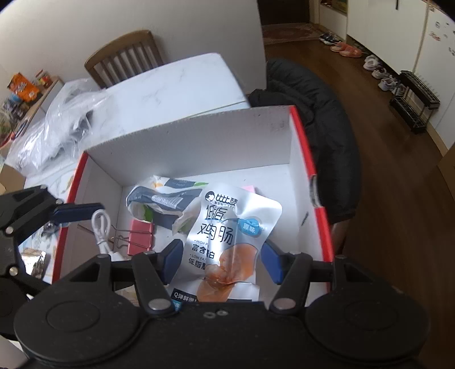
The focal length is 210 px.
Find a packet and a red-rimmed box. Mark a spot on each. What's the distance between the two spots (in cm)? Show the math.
Packet: at (236, 220), depth ≈ 14.9 cm
Red-rimmed box: at (259, 148), depth ≈ 26.3 cm
Gap across the image ≈ 8.6 cm
Depth gap = 26.3 − 14.9 = 11.4 cm
Straight-line distance = √(gap across the image² + depth gap²) = √(8.6² + 11.4²) = 14.3 cm
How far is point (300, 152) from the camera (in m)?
0.19
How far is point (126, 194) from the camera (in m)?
0.33
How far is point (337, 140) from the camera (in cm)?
25.3
